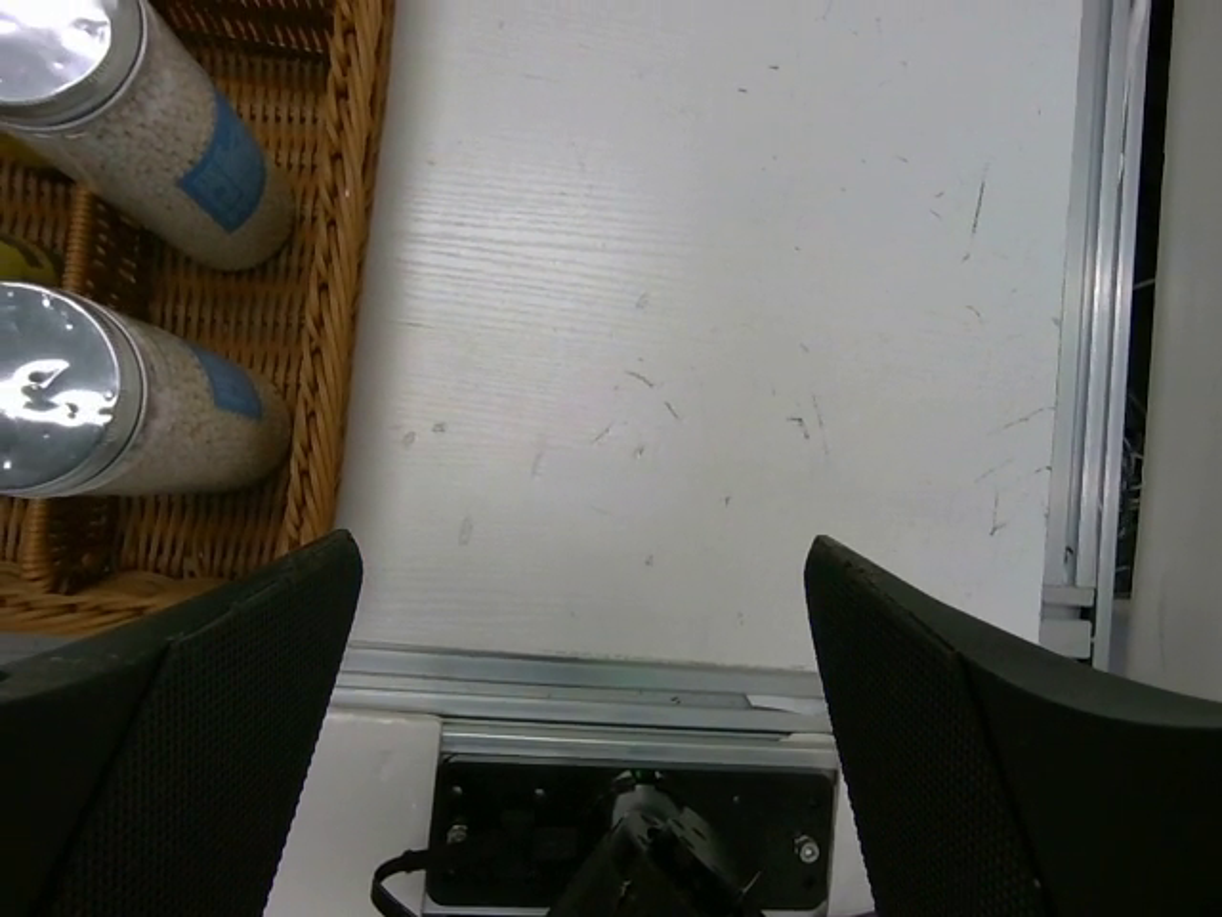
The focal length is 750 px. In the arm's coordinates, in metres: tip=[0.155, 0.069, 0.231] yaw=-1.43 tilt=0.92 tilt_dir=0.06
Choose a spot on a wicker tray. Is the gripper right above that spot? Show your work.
Wicker tray: at (90, 564)
Where the gripper would land: (550, 517)
Error right in the picture ≈ -0.200 m
Error up in the picture ≈ -0.021 m
Picture right, in the arm's axes = (cos(yaw), sin(yaw)) = (cos(-1.43), sin(-1.43)) = (0.140, -0.990)
Picture up, in the arm's axes = (-sin(yaw), cos(yaw)) = (0.990, 0.140)
Move = error right * picture right + error up * picture up = -0.200 * (0.140, -0.990) + (-0.021) * (0.990, 0.140) = (-0.049, 0.195) m
Target = tip + move = (0.155, 0.069) + (-0.049, 0.195) = (0.106, 0.264) m
Length of the move = sqrt((-0.049)^2 + 0.195^2) = 0.201 m
Lined up (within 0.02 m)? 0.201 >= 0.02, so no
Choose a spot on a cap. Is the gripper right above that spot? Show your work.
Cap: at (69, 367)
Where the gripper would land: (550, 517)
Error right in the picture ≈ -0.132 m
Error up in the picture ≈ 0.044 m
Picture right, in the arm's axes = (cos(yaw), sin(yaw)) = (cos(-1.43), sin(-1.43)) = (0.140, -0.990)
Picture up, in the arm's axes = (-sin(yaw), cos(yaw)) = (0.990, 0.140)
Move = error right * picture right + error up * picture up = -0.132 * (0.140, -0.990) + 0.044 * (0.990, 0.140) = (0.025, 0.137) m
Target = tip + move = (0.155, 0.069) + (0.025, 0.137) = (0.180, 0.206) m
Length of the move = sqrt(0.025^2 + 0.137^2) = 0.139 m
Lined up (within 0.02 m)? 0.139 >= 0.02, so no
